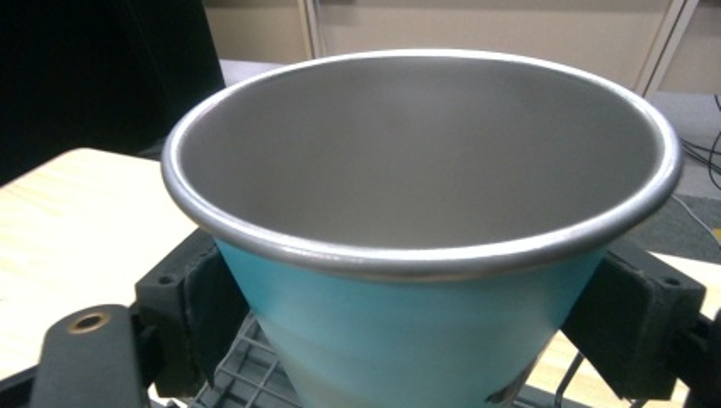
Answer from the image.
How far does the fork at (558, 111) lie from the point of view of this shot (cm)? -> Can't see any fork
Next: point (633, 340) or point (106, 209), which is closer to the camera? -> Point (633, 340)
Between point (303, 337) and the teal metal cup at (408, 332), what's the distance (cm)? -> 1.7 cm
